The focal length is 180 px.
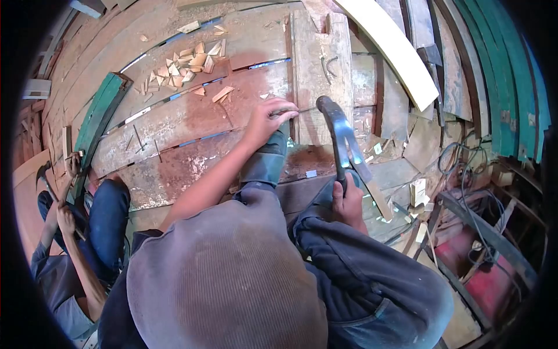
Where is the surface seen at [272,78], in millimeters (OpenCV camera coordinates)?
(-32, -234, 406)

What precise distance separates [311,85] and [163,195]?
57.5 centimetres

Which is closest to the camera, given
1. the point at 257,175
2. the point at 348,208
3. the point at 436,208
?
the point at 348,208

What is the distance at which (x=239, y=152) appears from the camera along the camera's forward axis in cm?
34.1

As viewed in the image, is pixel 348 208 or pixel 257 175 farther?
pixel 257 175

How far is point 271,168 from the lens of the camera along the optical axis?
439 millimetres

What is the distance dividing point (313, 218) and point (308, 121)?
22.7 cm

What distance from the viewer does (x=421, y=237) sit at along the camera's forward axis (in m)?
0.61

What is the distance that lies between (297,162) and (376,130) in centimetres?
24.9

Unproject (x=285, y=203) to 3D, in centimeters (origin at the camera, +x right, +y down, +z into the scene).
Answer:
(-0.1, 9.9, 54.0)

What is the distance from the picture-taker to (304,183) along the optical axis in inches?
20.33

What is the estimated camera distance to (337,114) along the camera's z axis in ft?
0.70

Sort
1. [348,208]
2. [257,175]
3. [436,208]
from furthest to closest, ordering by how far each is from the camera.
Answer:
[436,208], [257,175], [348,208]

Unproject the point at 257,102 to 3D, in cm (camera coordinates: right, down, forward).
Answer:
(-7.1, -17.4, 42.4)

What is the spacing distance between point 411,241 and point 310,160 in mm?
689

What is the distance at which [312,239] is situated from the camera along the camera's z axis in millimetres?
405

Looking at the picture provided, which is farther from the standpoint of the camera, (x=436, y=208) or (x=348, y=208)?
(x=436, y=208)

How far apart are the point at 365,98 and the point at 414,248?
765mm

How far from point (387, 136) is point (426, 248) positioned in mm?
649

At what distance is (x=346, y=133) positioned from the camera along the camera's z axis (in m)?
0.21

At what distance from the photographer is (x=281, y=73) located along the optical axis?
40.1cm

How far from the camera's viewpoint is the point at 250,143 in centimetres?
35.1
